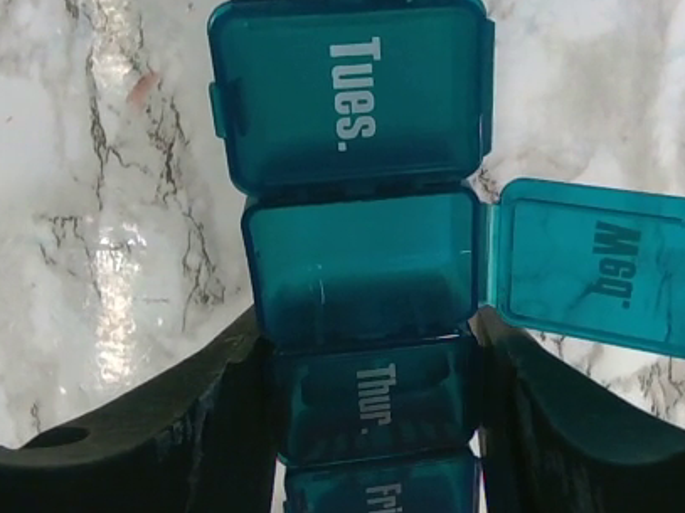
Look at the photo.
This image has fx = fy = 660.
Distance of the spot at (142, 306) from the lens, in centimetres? Around 22 centimeters.
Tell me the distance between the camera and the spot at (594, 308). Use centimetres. Roughly 14 centimeters from the viewpoint.
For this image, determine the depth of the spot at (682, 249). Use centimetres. The depth is 13 centimeters.
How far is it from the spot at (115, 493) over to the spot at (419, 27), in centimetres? ~7 centimeters
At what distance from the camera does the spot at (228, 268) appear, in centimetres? I'd say 22 centimeters.
